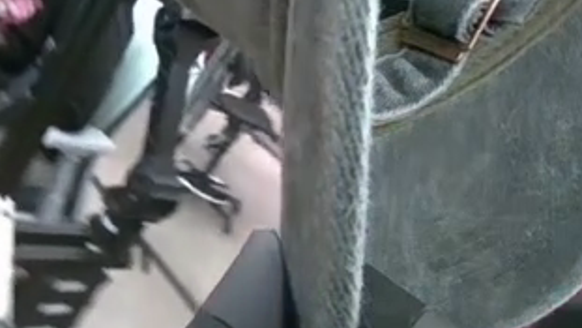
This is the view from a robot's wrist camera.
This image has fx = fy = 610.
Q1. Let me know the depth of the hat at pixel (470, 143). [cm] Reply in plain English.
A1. Along the camera's viewing axis, the hat at pixel (470, 143) is 16.6 cm out.

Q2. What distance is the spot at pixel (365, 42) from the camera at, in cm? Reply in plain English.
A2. The distance from the camera to the spot at pixel (365, 42) is 7.4 cm.

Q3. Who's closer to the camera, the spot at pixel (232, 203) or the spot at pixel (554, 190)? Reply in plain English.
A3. Checking the spot at pixel (232, 203) against the spot at pixel (554, 190), the one with less depth is the spot at pixel (554, 190).

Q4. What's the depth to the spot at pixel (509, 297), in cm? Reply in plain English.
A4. The estimated depth of the spot at pixel (509, 297) from the camera is 16.3 cm.

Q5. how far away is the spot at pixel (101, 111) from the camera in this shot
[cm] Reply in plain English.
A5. The picture puts the spot at pixel (101, 111) at a depth of 157.4 cm.

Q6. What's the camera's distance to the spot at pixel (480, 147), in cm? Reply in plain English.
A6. The range from the camera to the spot at pixel (480, 147) is 16.7 cm.

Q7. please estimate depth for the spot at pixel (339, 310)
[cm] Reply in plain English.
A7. From the viewpoint of this photo, the spot at pixel (339, 310) is 7.6 cm away.

